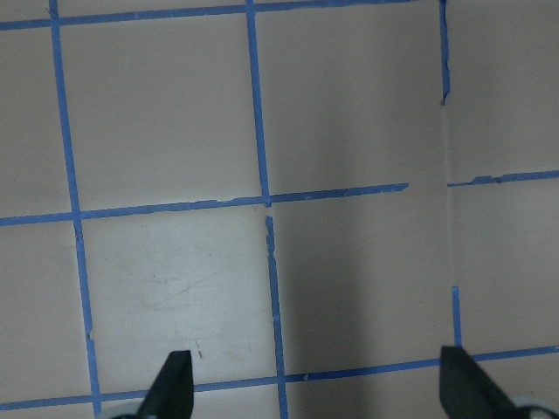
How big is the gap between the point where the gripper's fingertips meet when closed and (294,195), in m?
0.367

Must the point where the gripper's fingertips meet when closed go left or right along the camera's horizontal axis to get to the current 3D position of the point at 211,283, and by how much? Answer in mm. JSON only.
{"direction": "left", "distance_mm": 103}

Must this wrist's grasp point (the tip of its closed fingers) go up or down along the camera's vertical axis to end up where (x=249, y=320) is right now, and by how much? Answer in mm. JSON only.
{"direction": "down", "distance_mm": 85}

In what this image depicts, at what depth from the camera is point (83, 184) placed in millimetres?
504

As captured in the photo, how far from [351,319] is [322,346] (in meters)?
0.052

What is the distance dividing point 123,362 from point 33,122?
321mm

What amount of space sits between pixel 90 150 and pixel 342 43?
1.123ft

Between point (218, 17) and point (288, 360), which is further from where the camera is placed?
point (288, 360)

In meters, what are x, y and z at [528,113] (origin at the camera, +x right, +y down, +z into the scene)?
(0.323, -0.127, 0.529)

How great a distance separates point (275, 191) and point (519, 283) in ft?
1.149

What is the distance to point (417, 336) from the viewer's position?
0.541m

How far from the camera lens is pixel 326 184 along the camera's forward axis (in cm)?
52.0

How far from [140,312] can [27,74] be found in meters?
0.324

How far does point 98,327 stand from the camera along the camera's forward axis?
517mm

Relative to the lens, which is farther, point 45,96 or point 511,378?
point 511,378

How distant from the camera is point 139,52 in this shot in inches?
19.57

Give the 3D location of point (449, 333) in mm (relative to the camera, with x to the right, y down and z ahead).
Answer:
(224, 165, 543)

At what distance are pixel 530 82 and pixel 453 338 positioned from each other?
0.352 metres

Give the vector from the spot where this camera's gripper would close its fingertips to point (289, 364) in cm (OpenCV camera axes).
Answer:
(-0.2, 14.5, 37.3)

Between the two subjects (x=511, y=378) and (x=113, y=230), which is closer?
(x=113, y=230)

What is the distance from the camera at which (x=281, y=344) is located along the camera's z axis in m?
0.531

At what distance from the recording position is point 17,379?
0.515 meters

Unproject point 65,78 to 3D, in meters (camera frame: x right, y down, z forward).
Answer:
(-0.265, -0.162, 0.494)

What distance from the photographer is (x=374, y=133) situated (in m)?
0.520

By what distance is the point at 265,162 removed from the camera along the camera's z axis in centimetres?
51.4
